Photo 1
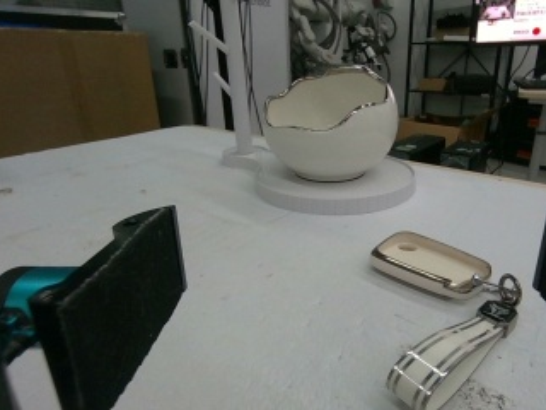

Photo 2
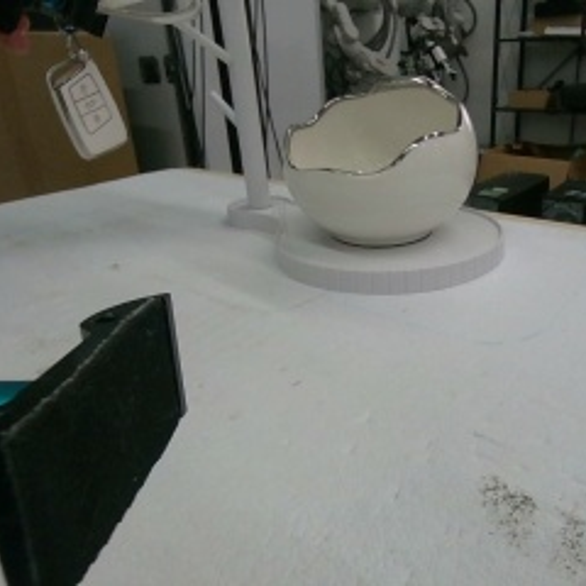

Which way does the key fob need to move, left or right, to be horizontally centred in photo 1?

left

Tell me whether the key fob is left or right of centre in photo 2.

left

